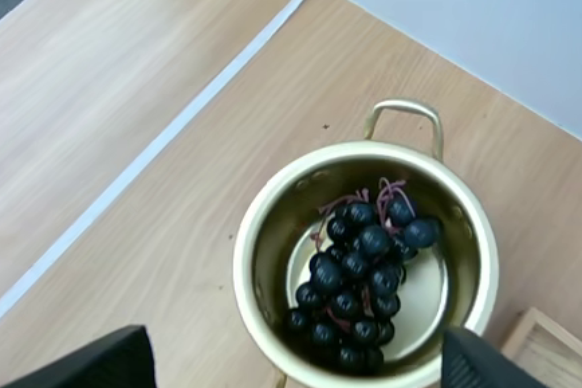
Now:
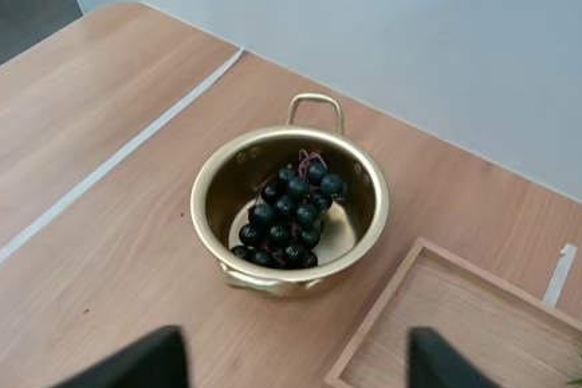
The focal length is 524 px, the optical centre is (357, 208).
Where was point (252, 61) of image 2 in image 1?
out of view
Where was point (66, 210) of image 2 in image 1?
[96, 221]
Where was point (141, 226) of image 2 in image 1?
[182, 250]
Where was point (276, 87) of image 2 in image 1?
[355, 44]
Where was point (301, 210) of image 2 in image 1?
[377, 276]
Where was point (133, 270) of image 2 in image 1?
[173, 312]
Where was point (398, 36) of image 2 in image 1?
[537, 5]
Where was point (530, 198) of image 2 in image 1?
out of view
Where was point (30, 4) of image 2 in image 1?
out of view
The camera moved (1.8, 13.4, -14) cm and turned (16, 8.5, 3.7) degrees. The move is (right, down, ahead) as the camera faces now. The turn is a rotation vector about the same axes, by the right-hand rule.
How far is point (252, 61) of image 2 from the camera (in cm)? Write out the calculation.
Match in image 1: out of view, so can't triangulate
Depth by eye: about 65.1 cm
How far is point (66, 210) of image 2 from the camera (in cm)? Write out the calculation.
Match in image 1: (96, 221)
Lens distortion: small
With the camera's turn undone = (96, 221) rotated by (-16, -8.5, -3.7) degrees = (-22, 404)
Shift in y = 404 - 210 = 194 px
Pixels from centre = 404 - 208 = 196 px
Depth = (focal length * move down - pixels from centre * move ahead) / shift = (524 * 13.4 - 196 * (-14)) / 194 = (7021.6 - (-2744)) / 194 = 9765.6 / 194 = 50.3 cm
